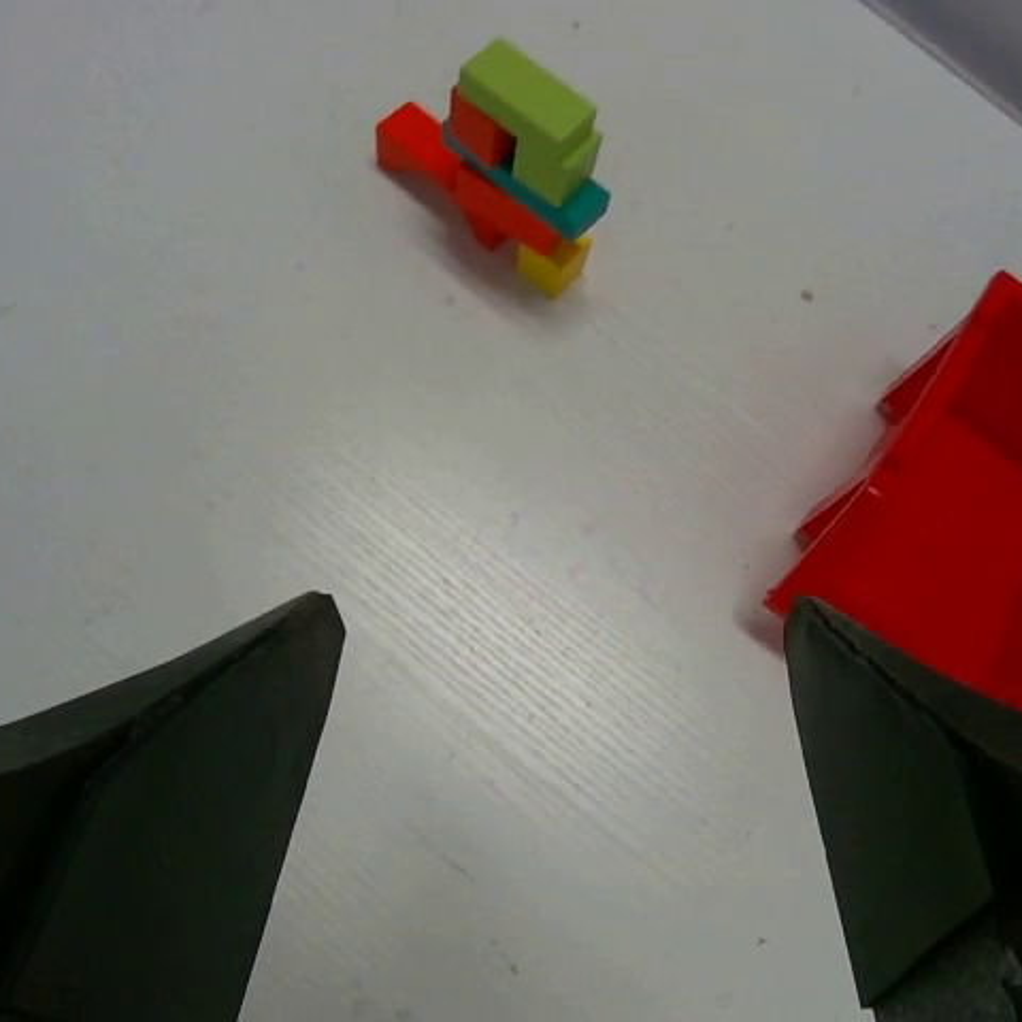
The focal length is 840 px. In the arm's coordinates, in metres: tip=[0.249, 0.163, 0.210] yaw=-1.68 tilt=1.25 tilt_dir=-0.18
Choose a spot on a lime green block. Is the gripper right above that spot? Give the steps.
Lime green block: at (503, 84)
Where the gripper would land: (485, 736)
Offset right in the image ≈ -0.012 m (as if seen from straight overhead; perspective puts the point's pixel right of the landing spot)
Offset up in the image ≈ 0.235 m
Image right, in the arm's axes = (cos(yaw), sin(yaw)) = (cos(-1.68), sin(-1.68)) = (-0.109, -0.994)
Image up, in the arm's axes = (-sin(yaw), cos(yaw)) = (0.994, -0.109)
Move = offset right · image right + offset up · image up = -0.012 · (-0.109, -0.994) + 0.235 · (0.994, -0.109) = (0.235, -0.014) m
Target = tip + move = (0.249, 0.163) + (0.235, -0.014) = (0.484, 0.149) m
Length of the move = √(0.235² + (-0.014)²) = 0.235 m
Lined up (within 0.02 m)? 0.235 ≥ 0.02, so no
